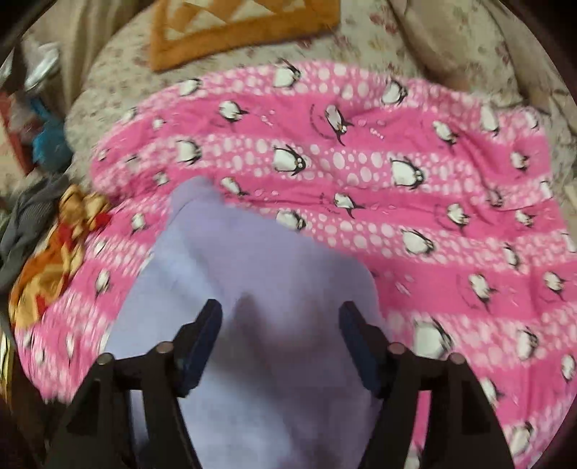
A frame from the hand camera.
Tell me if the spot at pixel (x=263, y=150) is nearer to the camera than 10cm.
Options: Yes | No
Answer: No
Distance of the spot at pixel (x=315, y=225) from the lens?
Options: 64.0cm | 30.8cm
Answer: 30.8cm
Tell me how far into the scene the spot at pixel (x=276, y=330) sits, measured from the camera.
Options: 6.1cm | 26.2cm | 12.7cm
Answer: 12.7cm
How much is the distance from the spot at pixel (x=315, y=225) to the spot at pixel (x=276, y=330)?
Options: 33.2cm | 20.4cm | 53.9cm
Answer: 20.4cm
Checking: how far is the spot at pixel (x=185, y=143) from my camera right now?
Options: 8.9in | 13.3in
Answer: 13.3in
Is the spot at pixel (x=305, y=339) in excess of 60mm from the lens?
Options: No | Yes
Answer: Yes
